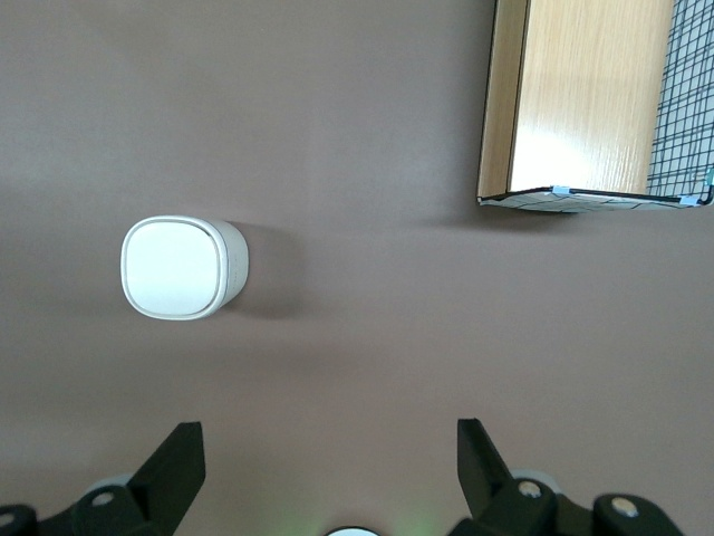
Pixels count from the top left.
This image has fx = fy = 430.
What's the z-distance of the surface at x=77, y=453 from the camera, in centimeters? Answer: 69.7
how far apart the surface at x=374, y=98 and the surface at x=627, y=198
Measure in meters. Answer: 0.374
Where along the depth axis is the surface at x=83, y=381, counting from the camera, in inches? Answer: 26.9
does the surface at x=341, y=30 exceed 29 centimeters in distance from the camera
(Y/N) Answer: Y
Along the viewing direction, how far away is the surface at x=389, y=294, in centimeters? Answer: 66.1
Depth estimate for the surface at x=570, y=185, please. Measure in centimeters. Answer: 47.8
